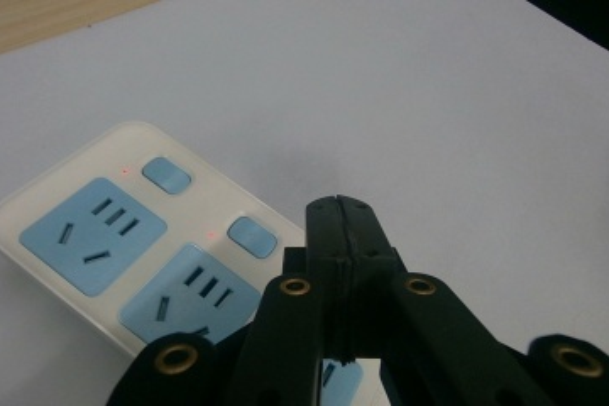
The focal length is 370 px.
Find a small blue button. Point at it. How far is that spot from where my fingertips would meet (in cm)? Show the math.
Where the fingertips would meet: pixel (334, 224), depth ≈ 11.2 cm
Small blue button: pixel (247, 232), depth ≈ 14.2 cm
Ahead = object depth − fingertip depth = 14.2 − 11.2 = 3.0 cm
Right of the fingertips ≈ -3.1 cm
Down from the fingertips ≈ 0.5 cm
Total distance = √(ahead² + right² + down²) = √(3.0² + (-3.1)² + 0.5²) = 4.3 cm
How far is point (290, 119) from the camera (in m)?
0.219
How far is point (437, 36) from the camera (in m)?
0.315
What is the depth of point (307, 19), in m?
0.279
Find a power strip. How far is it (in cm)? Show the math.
Position in the image: (136, 232)
Opposite edges: (85, 316), (197, 157)
Size in pixels = √((197 − 85)² + (316 − 157)²) = 194 px
Actual size ≈ 7.2 cm
Depth = focal length × actual size / size in pixels = 370 × 7.2 / 194 = 13.7 cm
